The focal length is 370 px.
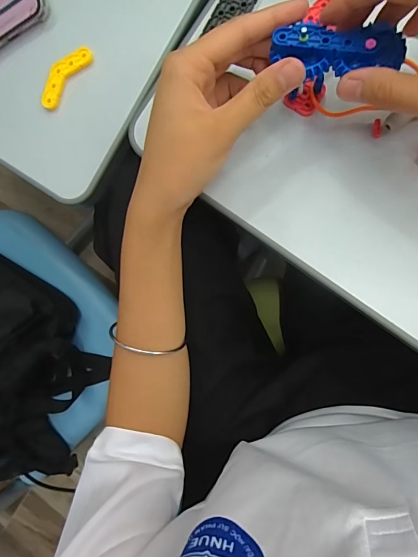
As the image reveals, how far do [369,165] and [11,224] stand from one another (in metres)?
0.589

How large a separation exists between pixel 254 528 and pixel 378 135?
0.279 metres

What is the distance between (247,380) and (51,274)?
397 mm

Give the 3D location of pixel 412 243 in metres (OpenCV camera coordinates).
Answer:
(0.147, -0.025, 0.266)

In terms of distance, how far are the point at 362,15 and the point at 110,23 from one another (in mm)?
362

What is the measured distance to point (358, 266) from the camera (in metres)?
0.273

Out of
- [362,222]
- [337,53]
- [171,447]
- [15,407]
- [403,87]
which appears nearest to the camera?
[403,87]

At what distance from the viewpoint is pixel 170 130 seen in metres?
0.226

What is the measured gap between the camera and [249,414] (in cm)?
40.7

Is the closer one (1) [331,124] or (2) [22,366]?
(1) [331,124]

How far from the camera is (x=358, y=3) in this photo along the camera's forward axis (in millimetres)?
196

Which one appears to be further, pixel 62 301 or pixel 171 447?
pixel 62 301

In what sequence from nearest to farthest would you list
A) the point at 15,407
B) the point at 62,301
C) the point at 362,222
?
1. the point at 362,222
2. the point at 15,407
3. the point at 62,301

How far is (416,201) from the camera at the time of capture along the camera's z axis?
26.5 cm

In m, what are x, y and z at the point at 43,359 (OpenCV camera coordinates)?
(-0.236, 0.115, 0.525)

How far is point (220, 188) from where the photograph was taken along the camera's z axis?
286mm

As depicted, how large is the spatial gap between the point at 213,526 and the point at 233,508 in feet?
0.073

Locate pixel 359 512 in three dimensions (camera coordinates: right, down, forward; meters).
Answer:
(0.093, 0.145, 0.229)

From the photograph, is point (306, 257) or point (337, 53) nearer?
point (337, 53)

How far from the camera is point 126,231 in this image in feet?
0.872

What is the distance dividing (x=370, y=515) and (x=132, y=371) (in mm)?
193

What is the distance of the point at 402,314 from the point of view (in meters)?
0.269

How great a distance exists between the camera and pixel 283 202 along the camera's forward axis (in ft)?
0.924
